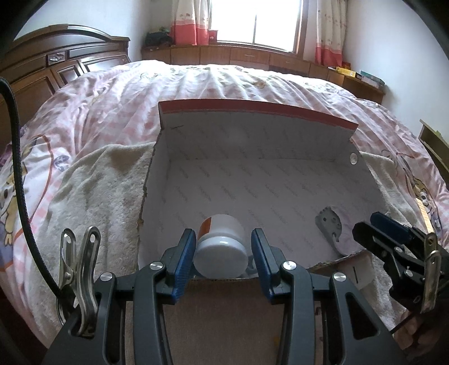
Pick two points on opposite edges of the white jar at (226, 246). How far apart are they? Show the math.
True size ≈ 3.1 cm
Edges: (196, 246), (244, 246)
Size in the image = 244 - 196 = 48 px
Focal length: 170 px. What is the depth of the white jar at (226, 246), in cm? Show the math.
Distance = focal length × true size / size in the image = 170 × 3.1 / 48 = 11.0 cm
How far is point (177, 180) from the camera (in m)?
0.21
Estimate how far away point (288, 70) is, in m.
1.83
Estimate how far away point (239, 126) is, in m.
0.20
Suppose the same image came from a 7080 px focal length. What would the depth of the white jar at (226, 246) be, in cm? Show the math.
Distance = focal length × true size / size in the image = 7080 × 3.1 / 48 = 457.2 cm
